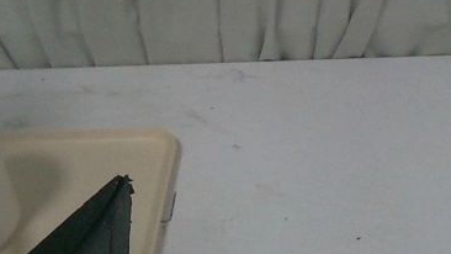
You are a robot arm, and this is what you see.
Query: fingertips—the plate near (142, 160) distance (centimetres)?
Result: ~42.8 centimetres
